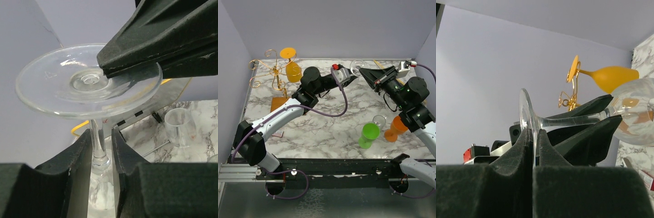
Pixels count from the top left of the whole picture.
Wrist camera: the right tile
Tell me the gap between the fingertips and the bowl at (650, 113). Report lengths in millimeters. I estimate 124 mm.
